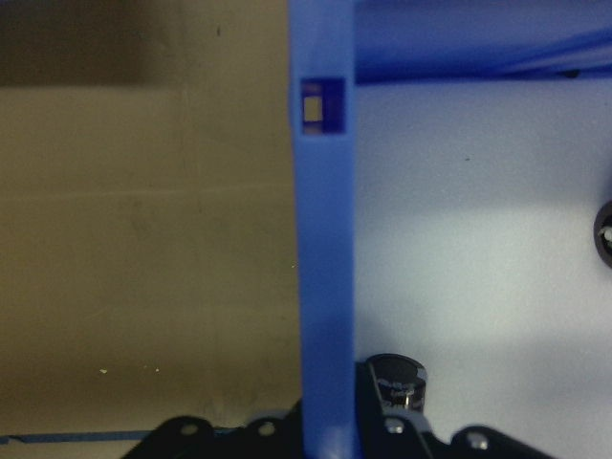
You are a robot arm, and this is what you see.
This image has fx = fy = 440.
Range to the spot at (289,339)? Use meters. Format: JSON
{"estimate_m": 0.395}
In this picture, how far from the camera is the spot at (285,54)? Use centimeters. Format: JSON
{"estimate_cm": 33.9}
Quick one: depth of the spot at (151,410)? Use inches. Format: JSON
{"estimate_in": 16.2}
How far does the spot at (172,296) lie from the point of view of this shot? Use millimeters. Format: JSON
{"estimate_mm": 384}
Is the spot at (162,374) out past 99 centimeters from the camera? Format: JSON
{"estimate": false}
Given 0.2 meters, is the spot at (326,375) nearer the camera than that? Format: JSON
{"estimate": true}
